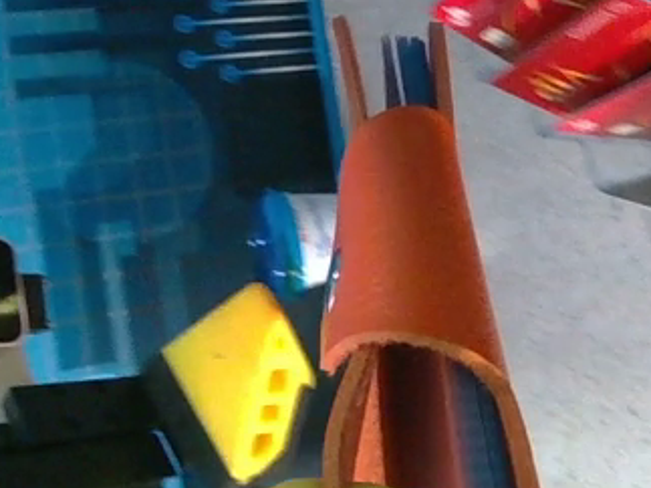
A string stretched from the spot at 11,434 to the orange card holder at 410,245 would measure 203 mm.
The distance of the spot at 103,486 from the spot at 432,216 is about 196 mm.
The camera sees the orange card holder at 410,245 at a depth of 100 mm.
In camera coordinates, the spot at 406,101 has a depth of 124 mm.
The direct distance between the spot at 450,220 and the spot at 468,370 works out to 22 mm.
